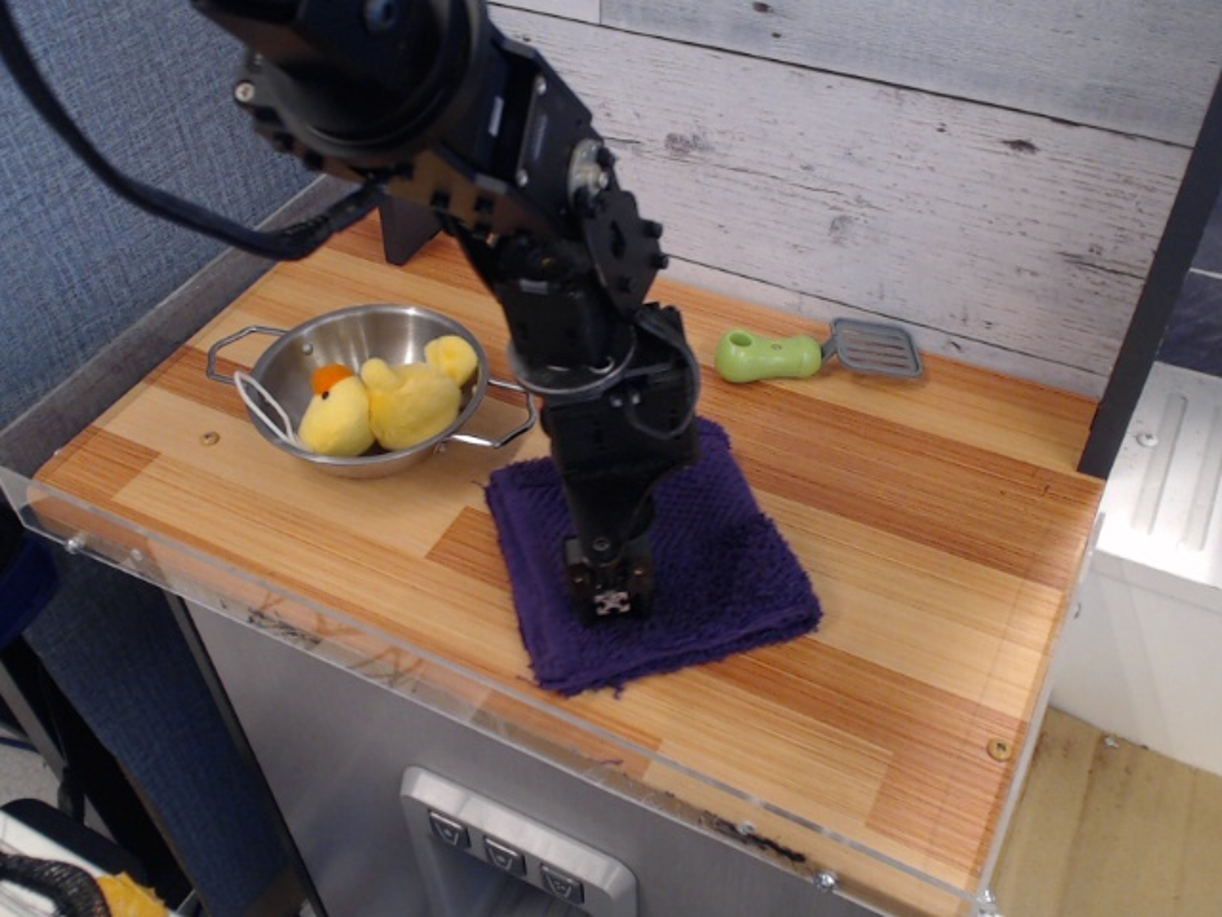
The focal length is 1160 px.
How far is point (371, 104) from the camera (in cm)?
22.8
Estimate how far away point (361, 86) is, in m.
0.224
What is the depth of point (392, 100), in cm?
22.6
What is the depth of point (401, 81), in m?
0.226
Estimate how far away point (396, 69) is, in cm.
22.3
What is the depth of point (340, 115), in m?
0.230
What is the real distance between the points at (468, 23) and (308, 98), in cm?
3.5
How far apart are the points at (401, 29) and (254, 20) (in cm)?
2.8
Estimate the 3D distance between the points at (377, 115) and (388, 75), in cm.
0.9
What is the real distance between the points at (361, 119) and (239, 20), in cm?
2.9
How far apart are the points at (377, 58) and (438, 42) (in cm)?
1.4
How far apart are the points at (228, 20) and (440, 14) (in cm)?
4.0
